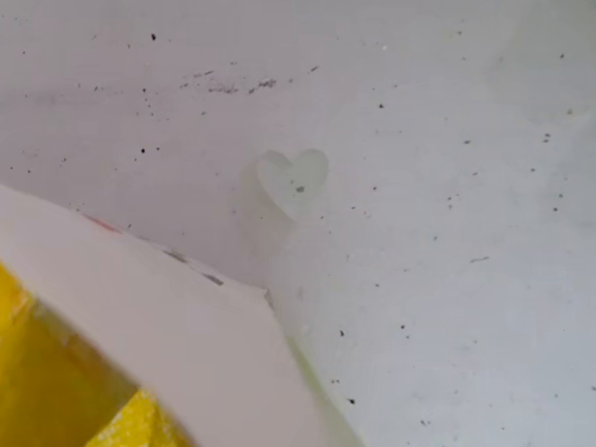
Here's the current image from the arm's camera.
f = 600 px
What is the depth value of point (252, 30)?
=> 32.0 cm
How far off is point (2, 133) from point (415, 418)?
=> 25.0 cm
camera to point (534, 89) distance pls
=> 31.6 cm
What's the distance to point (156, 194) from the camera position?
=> 30.8 cm
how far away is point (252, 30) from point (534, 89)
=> 12.9 cm
